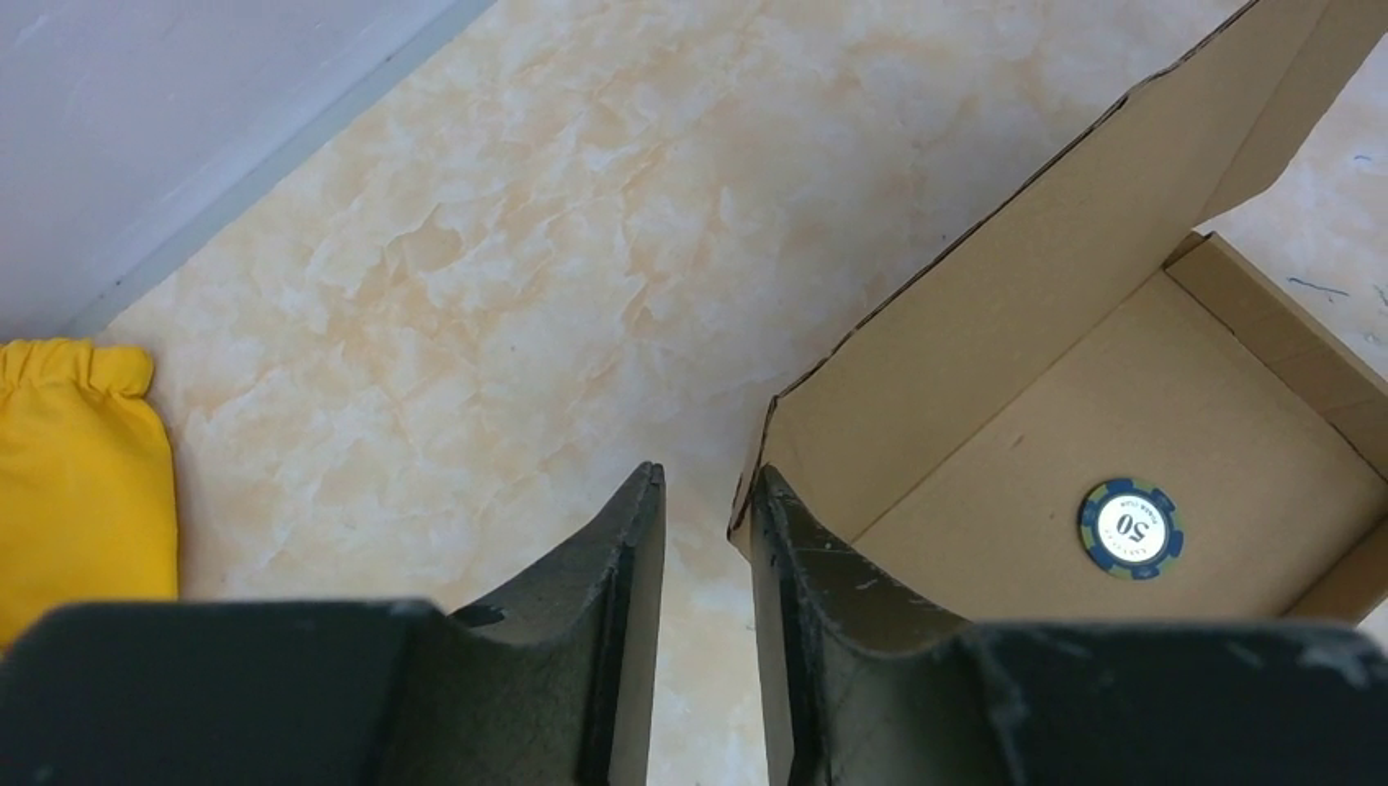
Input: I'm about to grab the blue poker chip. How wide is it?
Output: To fit around the blue poker chip, the fingers should spread 4.0 cm.
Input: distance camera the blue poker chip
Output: The blue poker chip is at a depth of 28.2 cm.
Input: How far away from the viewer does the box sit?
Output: The camera is separated from the box by 29.9 cm.
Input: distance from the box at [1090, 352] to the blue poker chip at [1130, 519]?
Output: The straight-line distance between the box at [1090, 352] and the blue poker chip at [1130, 519] is 7.1 cm.
